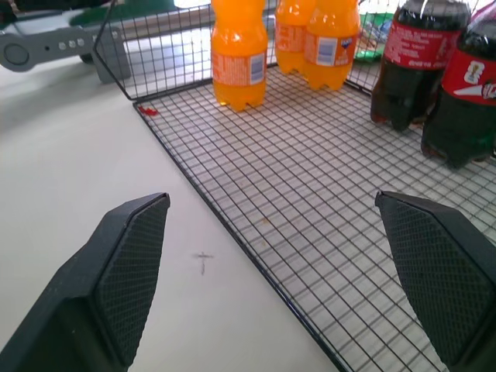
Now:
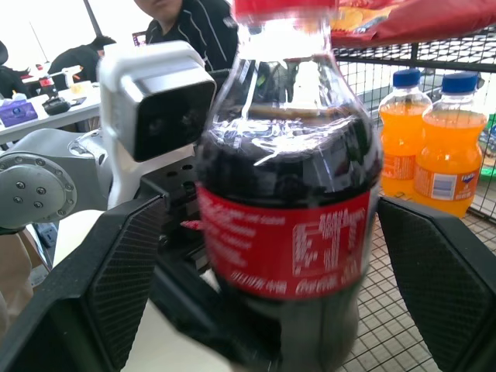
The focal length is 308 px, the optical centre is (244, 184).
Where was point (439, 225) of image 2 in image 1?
on the gripper
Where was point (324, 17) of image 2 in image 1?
out of view
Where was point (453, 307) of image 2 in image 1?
on the gripper
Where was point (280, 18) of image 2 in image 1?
out of view
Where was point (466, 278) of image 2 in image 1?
on the gripper
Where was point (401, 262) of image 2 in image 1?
on the gripper
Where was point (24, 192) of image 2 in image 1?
out of view
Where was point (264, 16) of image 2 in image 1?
out of view
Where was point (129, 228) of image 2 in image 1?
on the gripper
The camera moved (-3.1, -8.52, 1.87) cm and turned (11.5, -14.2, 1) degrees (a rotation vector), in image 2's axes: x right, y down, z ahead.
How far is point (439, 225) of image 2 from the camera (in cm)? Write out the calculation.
Match in image 1: it moves with the camera, so can't triangulate
Depth by eye ≈ 7.2 cm
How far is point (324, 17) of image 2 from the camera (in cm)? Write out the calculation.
Match in image 1: out of view, so can't triangulate
Depth by eye ≈ 7.3 cm
